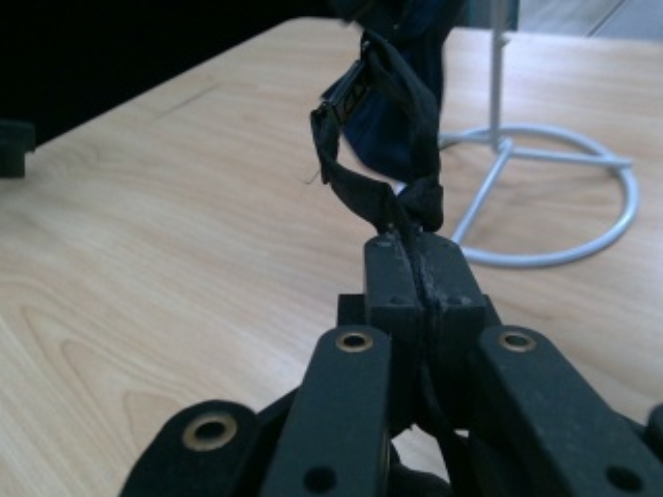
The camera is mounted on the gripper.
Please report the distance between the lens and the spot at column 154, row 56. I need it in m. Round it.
About 1.00m from the camera.
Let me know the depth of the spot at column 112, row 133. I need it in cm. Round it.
I'd say 44cm.
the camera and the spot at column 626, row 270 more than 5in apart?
Yes
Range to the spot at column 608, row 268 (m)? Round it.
The camera is 0.20m from the spot at column 608, row 268.
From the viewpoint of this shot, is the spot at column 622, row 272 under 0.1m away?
No
